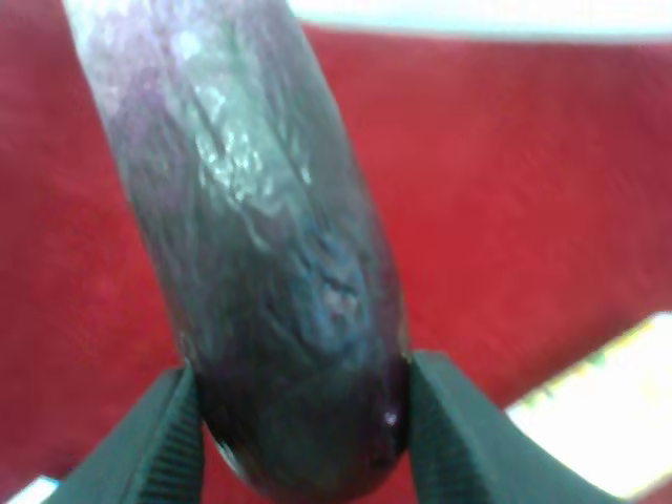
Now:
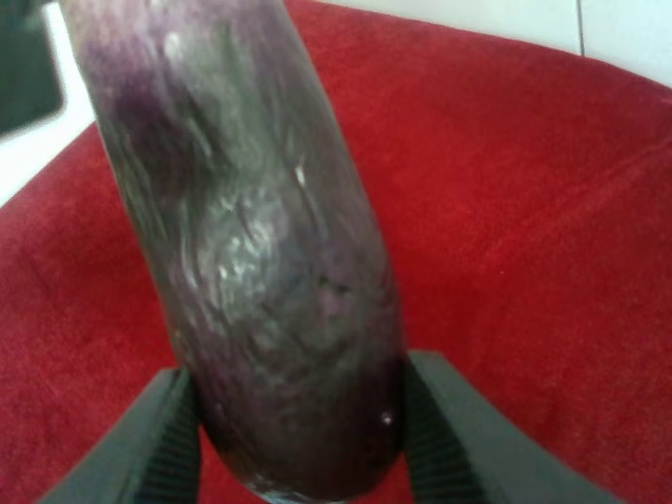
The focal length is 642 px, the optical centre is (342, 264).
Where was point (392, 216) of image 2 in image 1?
[58, 176]
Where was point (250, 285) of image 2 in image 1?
moved
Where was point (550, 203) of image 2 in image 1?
hidden
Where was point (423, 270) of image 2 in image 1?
[90, 214]
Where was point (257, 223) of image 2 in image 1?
moved
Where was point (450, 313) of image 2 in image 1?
[116, 243]
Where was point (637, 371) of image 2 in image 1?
hidden
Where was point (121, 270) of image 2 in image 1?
out of view
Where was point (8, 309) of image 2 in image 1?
out of view
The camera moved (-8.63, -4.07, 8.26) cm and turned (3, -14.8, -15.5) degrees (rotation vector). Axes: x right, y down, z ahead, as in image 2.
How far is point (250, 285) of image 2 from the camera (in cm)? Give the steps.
In image 1: it moved, so can't triangulate
Depth: about 9.4 cm
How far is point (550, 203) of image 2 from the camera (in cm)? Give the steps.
In image 1: hidden, so can't triangulate
Depth: about 36.3 cm
